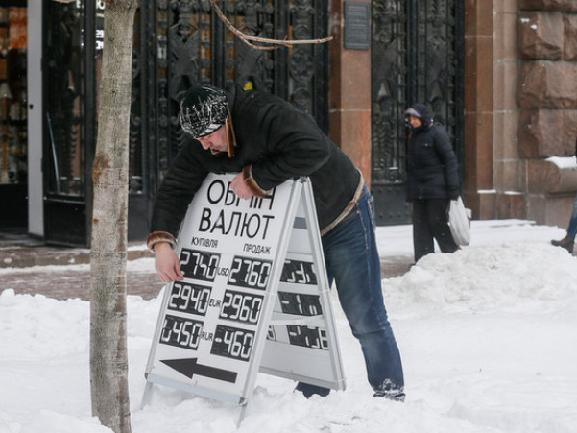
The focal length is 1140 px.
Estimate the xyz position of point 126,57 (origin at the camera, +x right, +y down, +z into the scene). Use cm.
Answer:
(-66, -65, 465)

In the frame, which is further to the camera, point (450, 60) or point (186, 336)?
point (450, 60)

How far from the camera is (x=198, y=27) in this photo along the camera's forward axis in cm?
1291

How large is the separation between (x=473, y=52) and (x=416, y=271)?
6613mm

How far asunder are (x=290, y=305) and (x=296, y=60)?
8.60m

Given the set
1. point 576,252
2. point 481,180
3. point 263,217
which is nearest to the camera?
point 263,217

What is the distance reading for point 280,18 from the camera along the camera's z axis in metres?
13.4

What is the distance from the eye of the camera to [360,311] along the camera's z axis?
5.18m

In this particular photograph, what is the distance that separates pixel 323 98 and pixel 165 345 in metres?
8.82

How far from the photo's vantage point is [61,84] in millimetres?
12591

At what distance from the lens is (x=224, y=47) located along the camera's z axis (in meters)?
13.1

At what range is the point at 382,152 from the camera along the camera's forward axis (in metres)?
14.4

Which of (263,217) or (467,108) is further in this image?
(467,108)

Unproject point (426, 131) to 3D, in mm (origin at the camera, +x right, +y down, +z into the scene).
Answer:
(1316, -813, 10827)

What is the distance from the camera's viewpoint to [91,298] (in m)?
4.73

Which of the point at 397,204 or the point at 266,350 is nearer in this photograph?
the point at 266,350

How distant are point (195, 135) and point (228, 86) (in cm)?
845

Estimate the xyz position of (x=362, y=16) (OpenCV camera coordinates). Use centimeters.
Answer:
(90, -242, 1380)

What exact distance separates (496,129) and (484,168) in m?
0.54

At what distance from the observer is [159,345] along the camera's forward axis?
5.38 metres

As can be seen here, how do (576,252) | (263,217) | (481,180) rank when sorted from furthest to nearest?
(481,180) → (576,252) → (263,217)

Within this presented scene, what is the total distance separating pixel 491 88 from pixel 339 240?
10.1m

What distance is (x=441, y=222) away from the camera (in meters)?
10.8
